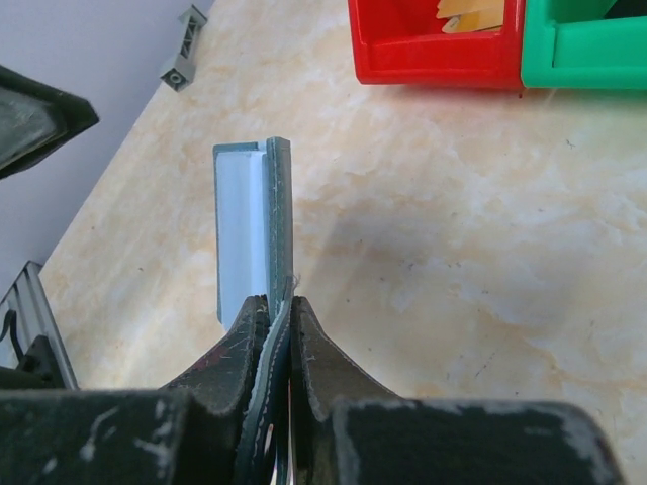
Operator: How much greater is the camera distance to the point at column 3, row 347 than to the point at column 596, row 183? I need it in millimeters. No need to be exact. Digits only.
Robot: 347
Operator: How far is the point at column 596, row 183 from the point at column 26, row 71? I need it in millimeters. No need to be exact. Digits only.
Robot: 672
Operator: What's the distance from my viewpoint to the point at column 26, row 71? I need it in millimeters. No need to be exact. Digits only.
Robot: 566
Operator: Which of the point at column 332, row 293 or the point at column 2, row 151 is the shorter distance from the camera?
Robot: point at column 2, row 151
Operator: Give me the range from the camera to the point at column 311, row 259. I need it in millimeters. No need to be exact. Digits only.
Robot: 313
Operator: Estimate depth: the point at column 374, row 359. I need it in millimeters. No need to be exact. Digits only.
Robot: 252
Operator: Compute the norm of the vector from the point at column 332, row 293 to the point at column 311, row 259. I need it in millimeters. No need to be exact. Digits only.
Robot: 35
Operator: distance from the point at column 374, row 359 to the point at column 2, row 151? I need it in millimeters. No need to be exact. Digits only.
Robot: 218
